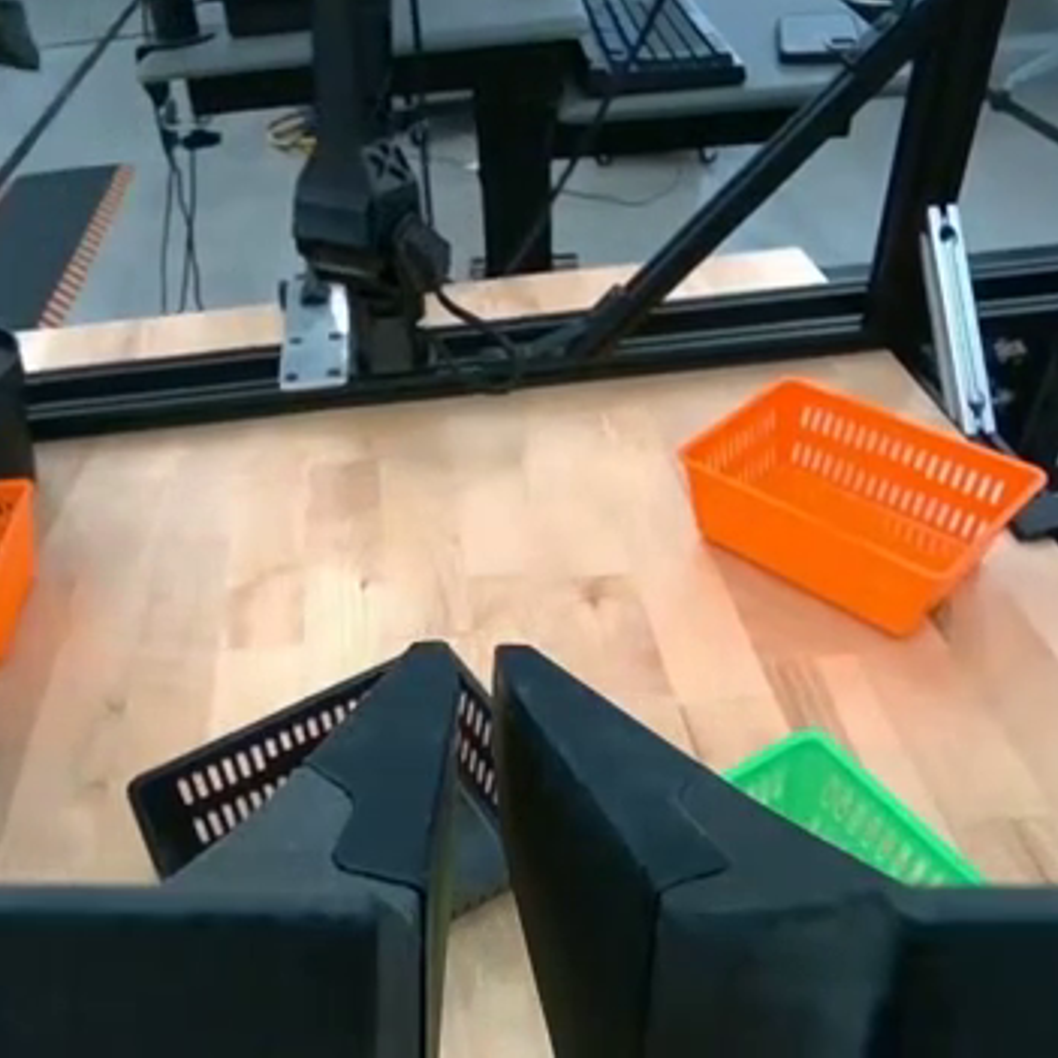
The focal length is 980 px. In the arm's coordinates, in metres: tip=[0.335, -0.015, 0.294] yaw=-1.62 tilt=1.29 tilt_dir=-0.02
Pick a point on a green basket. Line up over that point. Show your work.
Green basket: pixel (803, 776)
Spot straight below the gripper: below the picture
Error right in the picture ~ 0.132 m
Error up in the picture ~ 0.183 m
Picture right, in the arm's axes = (cos(yaw), sin(yaw)) = (cos(-1.62), sin(-1.62)) = (-0.049, -0.999)
Picture up, in the arm's axes = (-sin(yaw), cos(yaw)) = (0.999, -0.049)
Move = error right * picture right + error up * picture up = 0.132 * (-0.049, -0.999) + 0.183 * (0.999, -0.049) = (0.176, -0.141) m
Goal = tip + move = (0.335, -0.015) + (0.176, -0.141) = (0.511, -0.156) m
Length of the move = sqrt(0.176**2 + (-0.141)**2) = 0.226 m
Lined up to begin with (within 0.02 m)? 0.226 >= 0.02, so no
